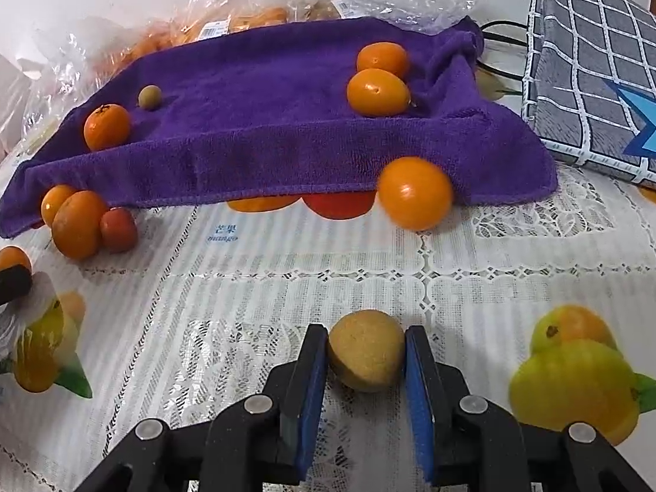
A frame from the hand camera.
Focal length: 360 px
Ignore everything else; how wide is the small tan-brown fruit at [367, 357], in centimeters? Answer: Around 2.4 centimeters, I'd say.
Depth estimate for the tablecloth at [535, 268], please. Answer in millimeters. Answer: Roughly 144 millimeters from the viewpoint.
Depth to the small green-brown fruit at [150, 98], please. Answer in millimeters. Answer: Close to 263 millimeters.
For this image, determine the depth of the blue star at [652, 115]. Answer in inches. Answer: The blue star at [652, 115] sits about 7.6 inches away.
